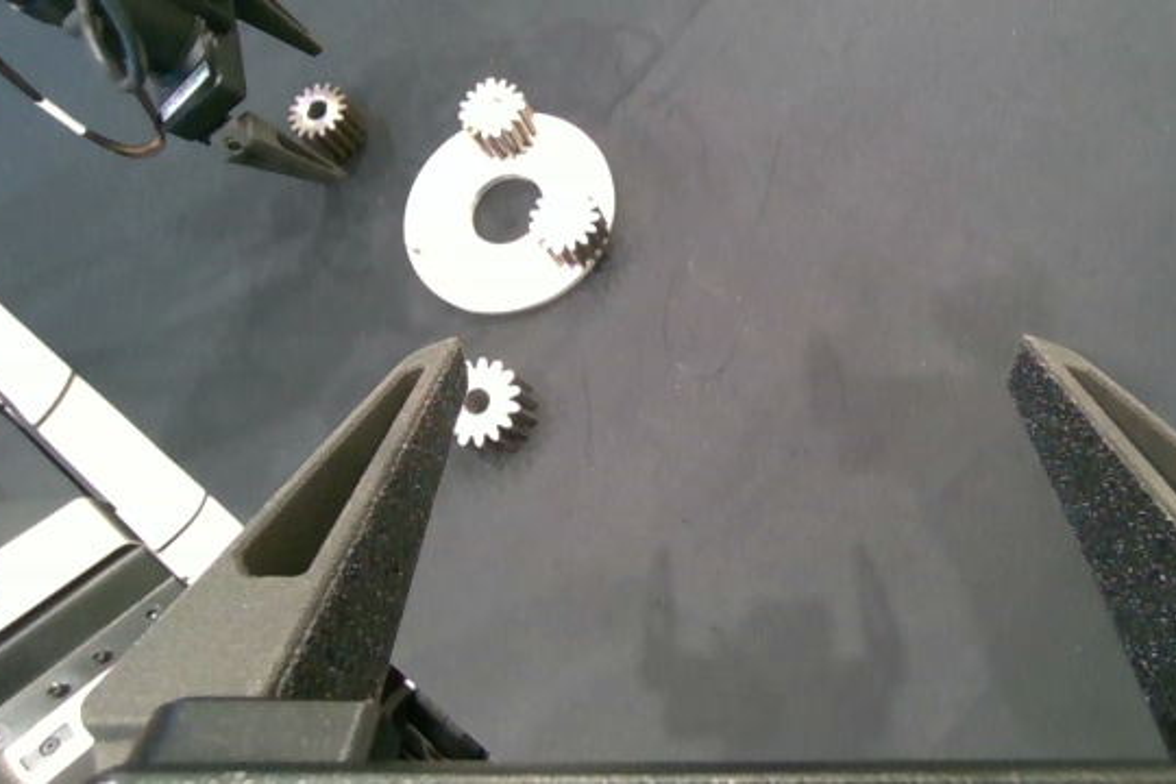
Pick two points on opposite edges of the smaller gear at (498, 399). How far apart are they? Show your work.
True size ≈ 4.7 cm
Endpoints: (491, 448), (504, 366)
Size in pixels = √((504 − 491)² + (448 − 366)²) = 83 px
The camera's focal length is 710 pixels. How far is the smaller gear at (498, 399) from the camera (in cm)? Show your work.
Distance = focal length × true size ÷ size in pixels = 710 × 4.7 ÷ 83 = 40.2 cm
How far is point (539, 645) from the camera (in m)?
0.39
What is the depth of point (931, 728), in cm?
34.8
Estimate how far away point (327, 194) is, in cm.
48.4
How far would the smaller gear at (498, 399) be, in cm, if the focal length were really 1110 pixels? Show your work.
Distance = focal length × true size ÷ size in pixels = 1110 × 4.7 ÷ 83 = 62.9 cm
